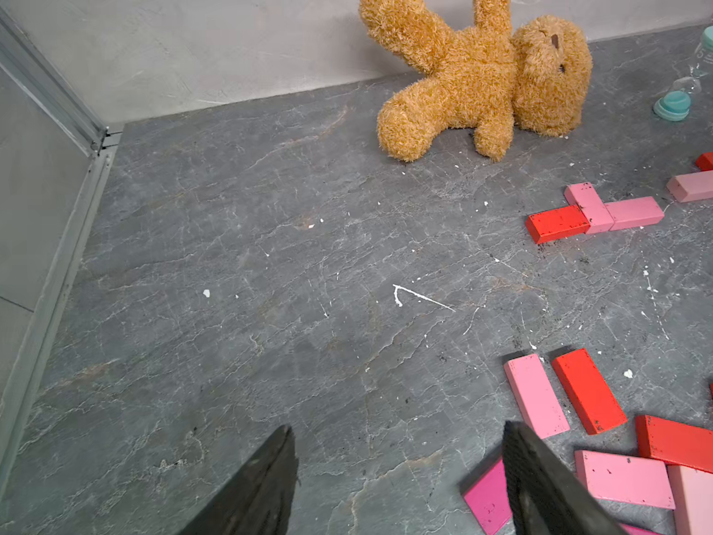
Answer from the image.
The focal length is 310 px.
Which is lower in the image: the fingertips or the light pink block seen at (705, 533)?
the light pink block seen at (705, 533)
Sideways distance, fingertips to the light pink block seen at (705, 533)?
right: 20.5 cm
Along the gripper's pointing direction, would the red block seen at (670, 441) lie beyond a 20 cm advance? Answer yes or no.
no
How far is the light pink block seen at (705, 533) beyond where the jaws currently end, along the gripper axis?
~5.1 cm
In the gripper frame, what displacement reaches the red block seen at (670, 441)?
right: 20.4 cm, down: 12.7 cm, forward: 9.3 cm
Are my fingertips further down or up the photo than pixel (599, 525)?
up
